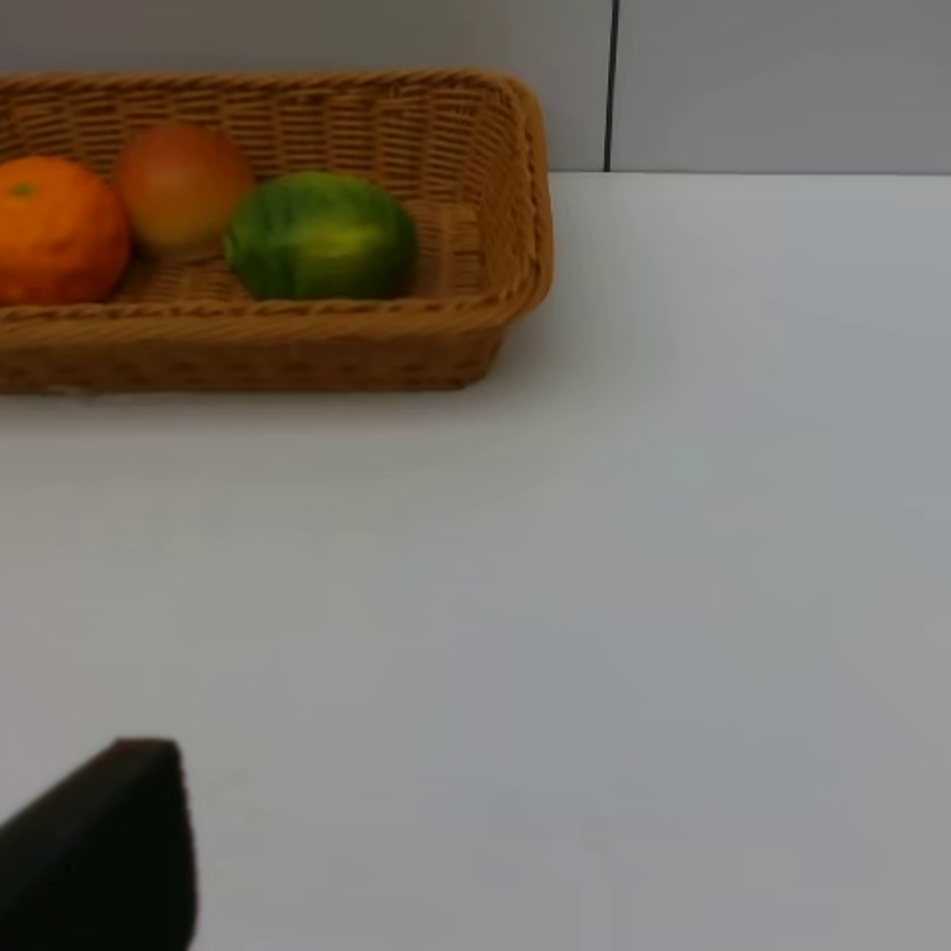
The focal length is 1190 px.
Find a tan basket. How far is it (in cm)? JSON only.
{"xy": [450, 139], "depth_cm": 63.0}
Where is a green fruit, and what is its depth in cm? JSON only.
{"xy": [310, 236], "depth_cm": 52.0}
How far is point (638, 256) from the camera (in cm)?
62.5
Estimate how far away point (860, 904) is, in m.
0.383
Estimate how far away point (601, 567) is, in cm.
47.7
